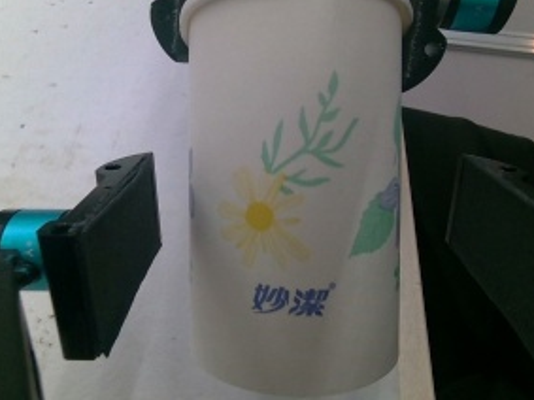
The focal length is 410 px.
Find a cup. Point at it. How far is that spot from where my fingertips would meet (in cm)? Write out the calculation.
Where the fingertips would meet: at (302, 200), depth ≈ 11.4 cm
Cup: at (291, 31), depth ≈ 8.3 cm
Ahead = object depth - fingertip depth = 8.3 - 11.4 = -3.1 cm
Right of the fingertips ≈ -0.5 cm
Down from the fingertips ≈ -3.6 cm
Total distance = √(ahead² + right² + down²) = √((-3.1)² + (-0.5)² + (-3.6)²) = 4.8 cm
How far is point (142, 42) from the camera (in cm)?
26.6
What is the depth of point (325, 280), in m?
0.085
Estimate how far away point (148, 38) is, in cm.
26.7
